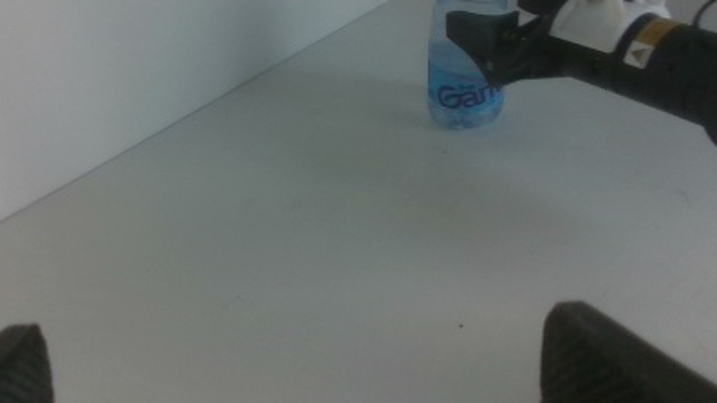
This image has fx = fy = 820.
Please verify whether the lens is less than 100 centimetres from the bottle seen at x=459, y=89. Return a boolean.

true

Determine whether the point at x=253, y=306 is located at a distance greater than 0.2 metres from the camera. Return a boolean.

true

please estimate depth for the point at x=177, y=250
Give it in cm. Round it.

62 centimetres

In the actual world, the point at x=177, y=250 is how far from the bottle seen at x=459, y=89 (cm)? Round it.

26 centimetres

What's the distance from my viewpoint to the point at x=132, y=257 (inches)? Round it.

24 inches

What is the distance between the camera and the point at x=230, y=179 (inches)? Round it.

27 inches

